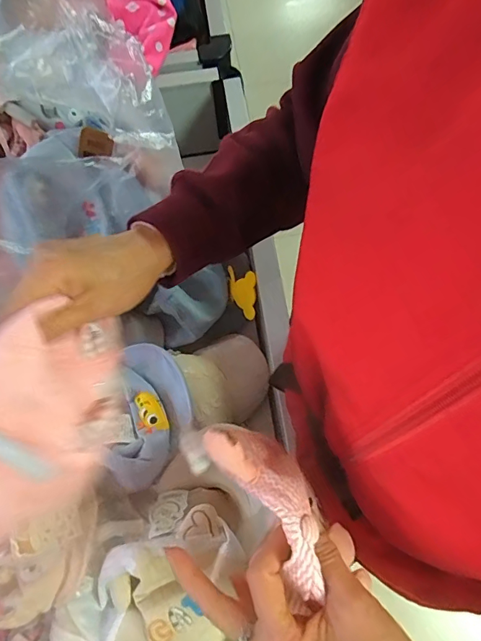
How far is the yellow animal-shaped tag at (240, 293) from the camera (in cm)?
58.8
